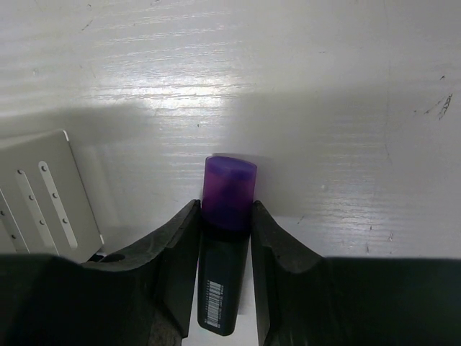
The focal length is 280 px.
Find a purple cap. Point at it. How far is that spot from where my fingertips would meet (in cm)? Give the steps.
Where the fingertips would meet: pixel (225, 207), depth ~ 14.9 cm
Purple cap: pixel (229, 187), depth ~ 13.2 cm
Forward = object depth - fingertip depth = 13.2 - 14.9 = -1.7 cm
Right of the fingertips ~ 0.2 cm
Down from the fingertips ~ -1.1 cm
Distance = sqrt(forward**2 + right**2 + down**2) = sqrt((-1.7)**2 + 0.2**2 + (-1.1)**2) = 2.0 cm
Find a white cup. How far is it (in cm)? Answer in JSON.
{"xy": [39, 202], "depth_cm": 13.5}
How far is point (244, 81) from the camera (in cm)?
13.1
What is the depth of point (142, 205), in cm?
16.2
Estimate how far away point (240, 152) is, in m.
0.143
